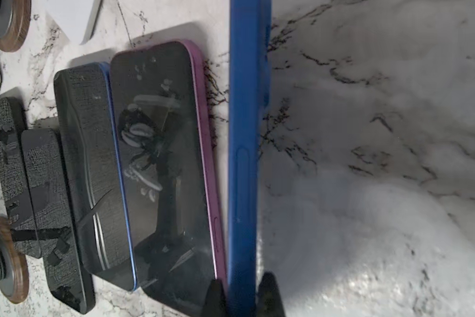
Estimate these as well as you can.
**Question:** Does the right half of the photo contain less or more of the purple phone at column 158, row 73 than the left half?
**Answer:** Less.

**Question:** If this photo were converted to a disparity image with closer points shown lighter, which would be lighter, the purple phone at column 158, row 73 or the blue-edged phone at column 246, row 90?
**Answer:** The blue-edged phone.

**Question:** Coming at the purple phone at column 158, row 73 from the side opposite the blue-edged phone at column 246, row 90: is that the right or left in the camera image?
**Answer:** Left.

